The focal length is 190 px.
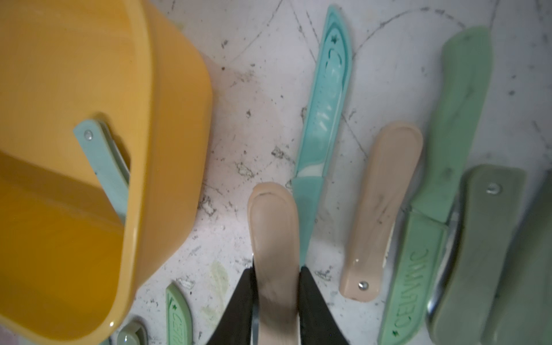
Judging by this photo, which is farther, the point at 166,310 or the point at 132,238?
the point at 166,310

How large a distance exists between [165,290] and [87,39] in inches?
7.12

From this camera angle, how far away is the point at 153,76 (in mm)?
65

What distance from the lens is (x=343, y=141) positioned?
114mm

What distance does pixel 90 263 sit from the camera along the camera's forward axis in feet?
0.414

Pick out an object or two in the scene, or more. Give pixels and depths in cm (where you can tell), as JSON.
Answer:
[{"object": "teal sheathed knife", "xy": [325, 104], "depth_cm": 10.8}, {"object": "box", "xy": [167, 119]}, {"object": "green knife", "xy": [454, 134], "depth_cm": 9.5}, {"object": "peach-pink plastic folded fruit knife", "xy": [272, 223], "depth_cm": 8.7}]

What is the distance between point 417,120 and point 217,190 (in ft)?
0.414

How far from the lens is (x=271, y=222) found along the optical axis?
8.7 cm

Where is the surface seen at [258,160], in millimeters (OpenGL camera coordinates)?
(-9, 5, -125)

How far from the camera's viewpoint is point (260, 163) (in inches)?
4.90

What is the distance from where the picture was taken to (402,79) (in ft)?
0.341

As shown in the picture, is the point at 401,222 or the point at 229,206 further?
the point at 229,206

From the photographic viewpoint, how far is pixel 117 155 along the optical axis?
5.42 inches

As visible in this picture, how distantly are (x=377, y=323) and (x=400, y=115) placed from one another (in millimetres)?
121

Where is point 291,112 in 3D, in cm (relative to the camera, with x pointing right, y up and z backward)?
(1.1, 3.2, -11.7)

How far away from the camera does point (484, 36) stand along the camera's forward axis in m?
0.089

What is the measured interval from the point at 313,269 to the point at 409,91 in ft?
0.371

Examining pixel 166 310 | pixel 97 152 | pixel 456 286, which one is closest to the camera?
pixel 456 286
